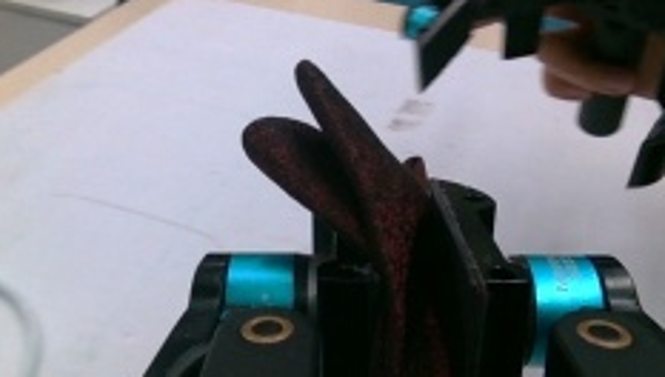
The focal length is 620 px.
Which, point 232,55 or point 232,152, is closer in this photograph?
point 232,152

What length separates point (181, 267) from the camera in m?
0.352

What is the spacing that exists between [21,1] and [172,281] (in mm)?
2183

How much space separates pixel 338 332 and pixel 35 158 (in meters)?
0.404

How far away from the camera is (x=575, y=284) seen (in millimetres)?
82

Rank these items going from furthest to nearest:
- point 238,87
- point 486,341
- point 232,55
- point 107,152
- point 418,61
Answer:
1. point 232,55
2. point 238,87
3. point 107,152
4. point 418,61
5. point 486,341

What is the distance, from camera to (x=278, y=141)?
9.7 centimetres

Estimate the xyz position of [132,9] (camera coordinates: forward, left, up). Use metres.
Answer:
(0.679, 0.217, 0.194)

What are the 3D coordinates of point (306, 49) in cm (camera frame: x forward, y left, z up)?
(57.0, 2.3, 12.6)

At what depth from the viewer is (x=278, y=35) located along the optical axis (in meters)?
0.589

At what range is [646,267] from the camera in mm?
365

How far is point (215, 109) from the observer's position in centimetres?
48.4

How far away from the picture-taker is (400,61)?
1.834 feet

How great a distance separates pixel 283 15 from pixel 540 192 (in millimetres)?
336

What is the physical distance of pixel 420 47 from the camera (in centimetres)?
24.4

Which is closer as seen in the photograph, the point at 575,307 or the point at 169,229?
the point at 575,307

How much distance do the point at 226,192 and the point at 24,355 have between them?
0.506 ft

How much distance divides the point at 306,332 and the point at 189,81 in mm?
473

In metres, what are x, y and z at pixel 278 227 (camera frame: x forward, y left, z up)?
(0.380, 0.033, -0.024)

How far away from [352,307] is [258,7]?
603 mm

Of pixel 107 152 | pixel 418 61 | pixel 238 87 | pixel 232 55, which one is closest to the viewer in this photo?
pixel 418 61

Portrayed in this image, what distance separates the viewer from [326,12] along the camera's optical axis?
26.73 inches

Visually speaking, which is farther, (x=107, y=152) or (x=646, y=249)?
(x=107, y=152)
